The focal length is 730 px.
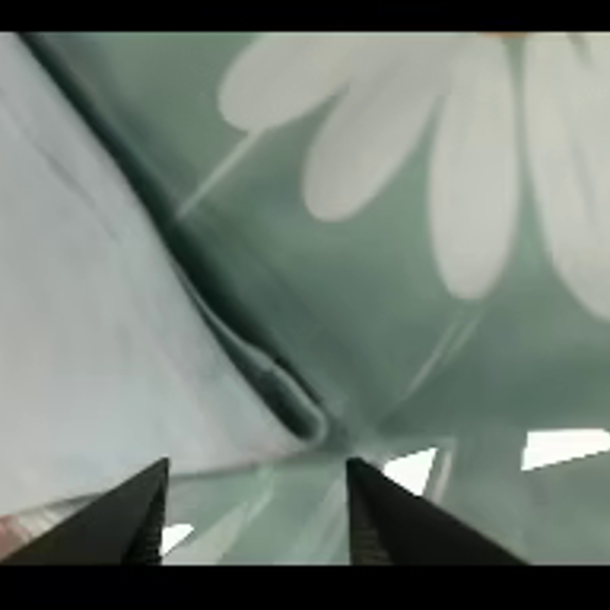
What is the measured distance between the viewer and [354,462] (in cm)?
19.2

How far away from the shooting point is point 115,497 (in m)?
0.159

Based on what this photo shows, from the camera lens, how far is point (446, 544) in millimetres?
141

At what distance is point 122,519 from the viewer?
14.6 cm

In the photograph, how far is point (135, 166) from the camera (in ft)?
0.617

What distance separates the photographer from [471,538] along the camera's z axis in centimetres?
14.4

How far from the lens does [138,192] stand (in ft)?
0.632

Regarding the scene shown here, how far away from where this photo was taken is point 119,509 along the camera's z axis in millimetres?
151
